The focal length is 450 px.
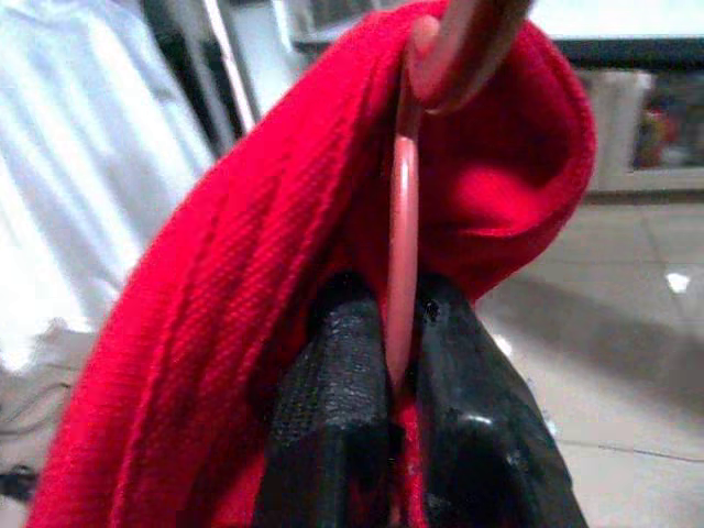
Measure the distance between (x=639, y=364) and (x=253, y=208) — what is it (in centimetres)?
110.9

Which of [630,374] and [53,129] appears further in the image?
[630,374]

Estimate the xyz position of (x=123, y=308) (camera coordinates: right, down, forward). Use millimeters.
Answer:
(-36, 7, 69)

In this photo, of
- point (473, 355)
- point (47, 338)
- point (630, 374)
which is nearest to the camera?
point (473, 355)

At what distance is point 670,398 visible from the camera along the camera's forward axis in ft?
2.906

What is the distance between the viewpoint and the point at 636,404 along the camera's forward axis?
888 millimetres

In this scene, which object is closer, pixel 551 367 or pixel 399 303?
pixel 399 303

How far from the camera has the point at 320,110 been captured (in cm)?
6.9

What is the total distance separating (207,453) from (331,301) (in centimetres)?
3.2

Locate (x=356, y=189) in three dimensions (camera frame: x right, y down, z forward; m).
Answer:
(0.000, -0.013, 0.076)

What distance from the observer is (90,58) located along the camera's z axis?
0.505m

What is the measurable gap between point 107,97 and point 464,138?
0.565 metres

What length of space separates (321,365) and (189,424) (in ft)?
0.078

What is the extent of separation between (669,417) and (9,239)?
1.067 metres

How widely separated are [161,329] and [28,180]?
1.457 feet

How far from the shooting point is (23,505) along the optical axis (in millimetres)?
874

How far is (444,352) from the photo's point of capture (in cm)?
6.5

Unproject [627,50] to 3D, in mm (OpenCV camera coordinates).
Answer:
(212, -169, 350)

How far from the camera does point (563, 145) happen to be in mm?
78

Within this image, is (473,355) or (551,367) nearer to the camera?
(473,355)

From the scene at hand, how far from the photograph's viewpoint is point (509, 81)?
74 millimetres

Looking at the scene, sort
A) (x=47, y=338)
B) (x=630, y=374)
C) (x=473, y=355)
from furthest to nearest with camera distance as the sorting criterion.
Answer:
1. (x=630, y=374)
2. (x=47, y=338)
3. (x=473, y=355)

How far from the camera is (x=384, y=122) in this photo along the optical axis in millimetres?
73
